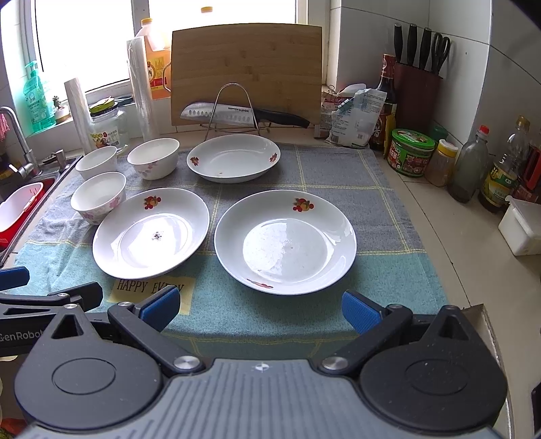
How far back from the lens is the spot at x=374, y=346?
2.4 inches
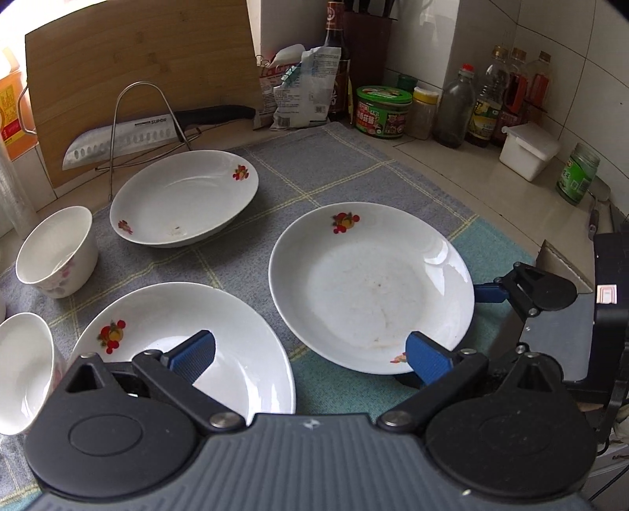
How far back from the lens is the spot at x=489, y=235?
13.1 inches
